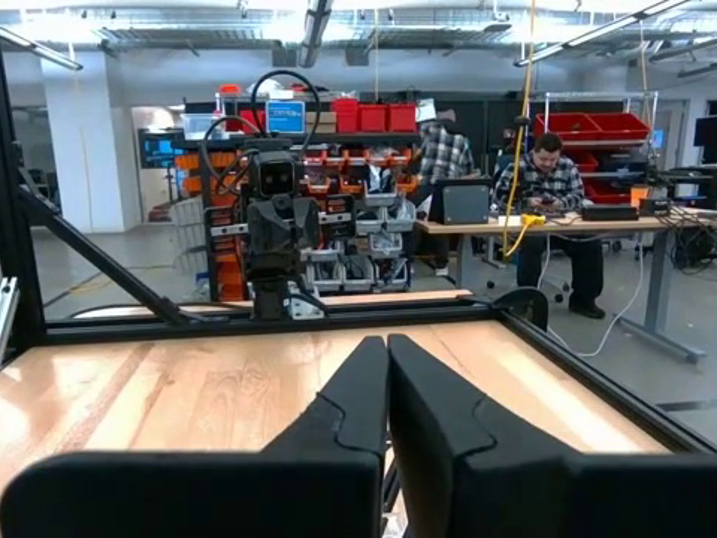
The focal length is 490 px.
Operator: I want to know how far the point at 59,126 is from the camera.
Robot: 4.58 m.
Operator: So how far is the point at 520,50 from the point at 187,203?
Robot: 3.82 m.
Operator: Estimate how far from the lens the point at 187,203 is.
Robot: 2.68 m.
